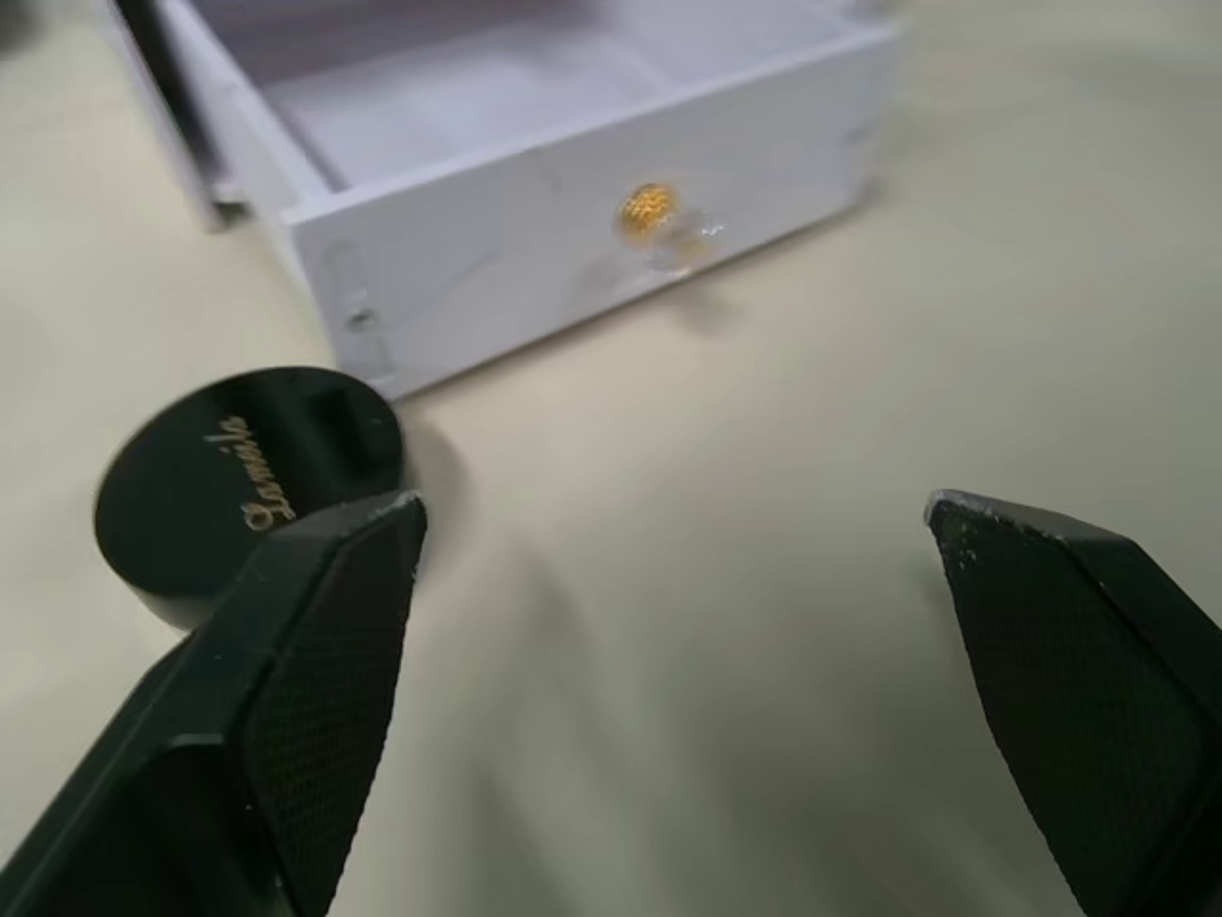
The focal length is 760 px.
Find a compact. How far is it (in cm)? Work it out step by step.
Location: (245, 490)
Endpoints: (104, 554), (375, 394)
Apparent size = √((375 − 104)² + (554 − 394)²) = 315 px
True size ≈ 5.5 cm
Depth = focal length × true size / apparent size = 760 × 5.5 / 315 = 13.3 cm
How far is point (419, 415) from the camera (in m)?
0.177
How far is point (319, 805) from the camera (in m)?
0.066
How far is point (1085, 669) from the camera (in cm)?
7.0
